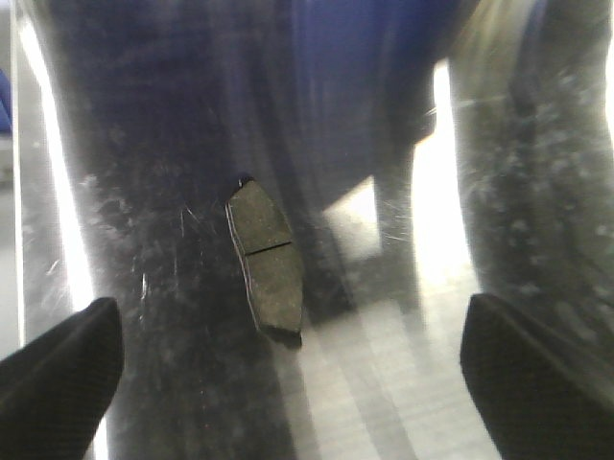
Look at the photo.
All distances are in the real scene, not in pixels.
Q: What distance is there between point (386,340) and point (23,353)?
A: Approx. 240 mm.
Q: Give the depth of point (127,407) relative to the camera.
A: Approx. 261 mm.
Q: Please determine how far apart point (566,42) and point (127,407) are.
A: Approx. 460 mm.
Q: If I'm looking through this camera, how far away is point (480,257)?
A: Approx. 330 mm.
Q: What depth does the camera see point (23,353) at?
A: Approx. 88 mm.
